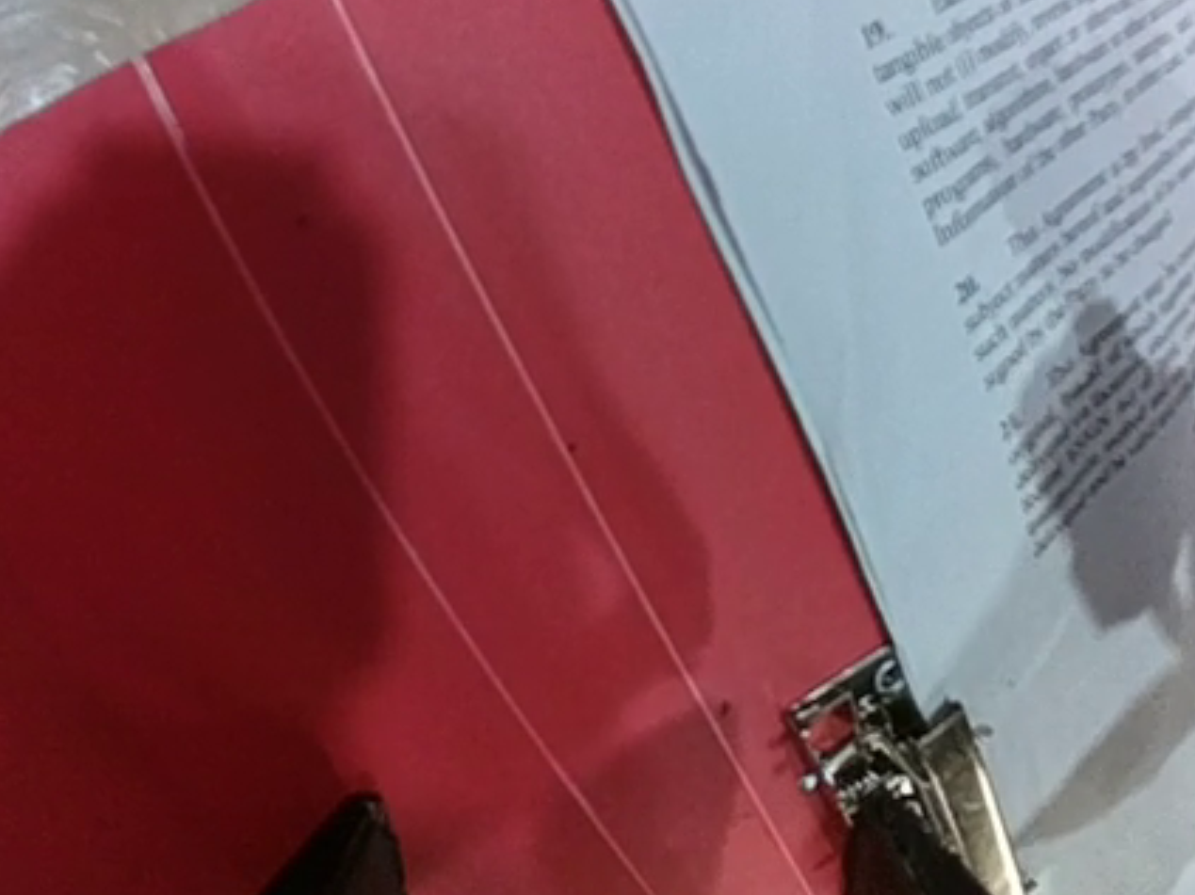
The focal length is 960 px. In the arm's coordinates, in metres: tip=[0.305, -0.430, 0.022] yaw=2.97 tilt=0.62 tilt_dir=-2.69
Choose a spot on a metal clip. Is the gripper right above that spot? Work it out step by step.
Metal clip: pixel (868, 743)
Where the gripper would land: (565, 786)
Offset right in the image ≈ 0.046 m
Offset up in the image ≈ -0.007 m, ignoring height (the point only appears above the landing spot because of the viewpoint)
Image right, in the arm's axes = (cos(yaw), sin(yaw)) = (cos(2.97), sin(2.97)) = (-0.985, 0.171)
Image up, in the arm's axes = (-sin(yaw), cos(yaw)) = (-0.171, -0.985)
Move = offset right × image right + offset up × image up = 0.046 × (-0.985, 0.171) + (-0.007) × (-0.171, -0.985) = (-0.044, 0.015) m
Target = tip + move = (0.305, -0.430) + (-0.044, 0.015) = (0.261, -0.415) m
Distance to move = √((-0.044)² + 0.015²) = 0.046 m
Lined up (within 0.02 m)? 0.046 ≥ 0.02, so no
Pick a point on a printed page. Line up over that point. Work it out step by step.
Printed page: pixel (1018, 7)
Where the gripper would land: (565, 786)
Offset right in the image ≈ 0.073 m
Offset up in the image ≈ 0.100 m
Image right, in the arm's axes = (cos(yaw), sin(yaw)) = (cos(2.97), sin(2.97)) = (-0.985, 0.171)
Image up, in the arm's axes = (-sin(yaw), cos(yaw)) = (-0.171, -0.985)
Move = offset right × image right + offset up × image up = 0.073 × (-0.985, 0.171) + 0.100 × (-0.171, -0.985) = (-0.089, -0.086) m
Target = tip + move = (0.305, -0.430) + (-0.089, -0.086) = (0.216, -0.516) m
Distance to move = √((-0.089)² + (-0.086)²) = 0.124 m
Lined up before moving (within 0.02 m)? 0.124 ≥ 0.02, so no
